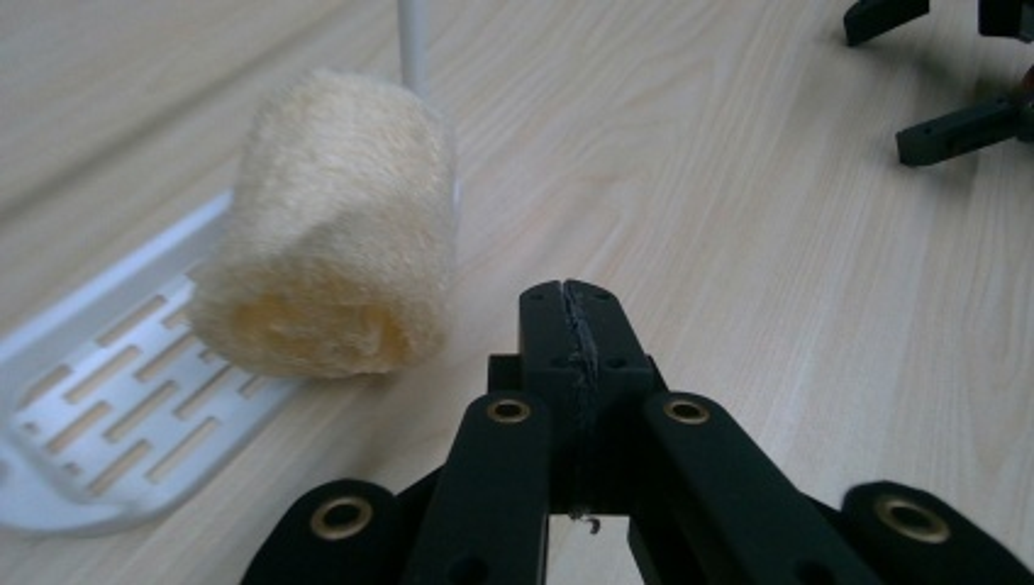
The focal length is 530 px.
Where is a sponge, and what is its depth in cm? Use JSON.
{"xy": [318, 303], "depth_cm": 12.7}
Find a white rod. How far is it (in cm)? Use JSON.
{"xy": [410, 67], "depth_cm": 16.7}
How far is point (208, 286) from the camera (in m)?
0.121
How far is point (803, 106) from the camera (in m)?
0.281
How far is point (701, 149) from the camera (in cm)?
25.1
